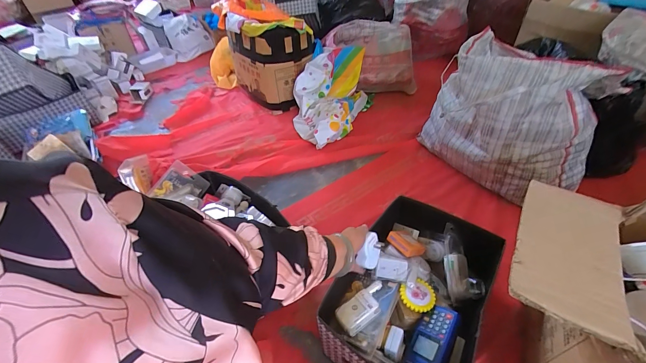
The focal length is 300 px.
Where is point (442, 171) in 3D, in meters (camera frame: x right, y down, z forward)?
(0.467, -0.039, 1.157)

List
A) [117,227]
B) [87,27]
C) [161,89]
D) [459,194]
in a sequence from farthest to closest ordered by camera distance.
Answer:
1. [87,27]
2. [161,89]
3. [459,194]
4. [117,227]

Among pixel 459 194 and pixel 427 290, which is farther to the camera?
pixel 459 194

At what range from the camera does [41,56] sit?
1.92 m

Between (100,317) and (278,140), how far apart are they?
1.24 meters

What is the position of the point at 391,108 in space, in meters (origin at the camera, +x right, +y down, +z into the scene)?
(0.334, -0.358, 1.447)

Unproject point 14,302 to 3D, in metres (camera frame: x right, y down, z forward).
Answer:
(-0.116, 0.045, 0.111)

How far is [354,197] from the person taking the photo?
1.08 m

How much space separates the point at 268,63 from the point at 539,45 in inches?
45.31

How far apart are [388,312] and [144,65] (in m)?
2.40

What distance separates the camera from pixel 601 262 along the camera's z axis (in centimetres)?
48.0

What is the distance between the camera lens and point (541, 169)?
89.1 cm

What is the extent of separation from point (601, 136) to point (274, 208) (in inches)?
40.89

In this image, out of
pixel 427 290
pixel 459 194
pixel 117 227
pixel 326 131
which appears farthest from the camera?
pixel 326 131

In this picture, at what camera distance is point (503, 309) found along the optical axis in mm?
736

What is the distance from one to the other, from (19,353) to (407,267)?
662 millimetres

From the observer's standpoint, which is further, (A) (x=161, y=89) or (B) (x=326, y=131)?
(A) (x=161, y=89)

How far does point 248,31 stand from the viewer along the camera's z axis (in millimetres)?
1374

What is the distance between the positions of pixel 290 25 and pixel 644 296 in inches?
54.98

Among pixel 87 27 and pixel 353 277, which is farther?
pixel 87 27

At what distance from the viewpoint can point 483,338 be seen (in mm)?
719

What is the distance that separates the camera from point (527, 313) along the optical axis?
0.72 m

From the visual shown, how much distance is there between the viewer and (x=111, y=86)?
184.0 cm
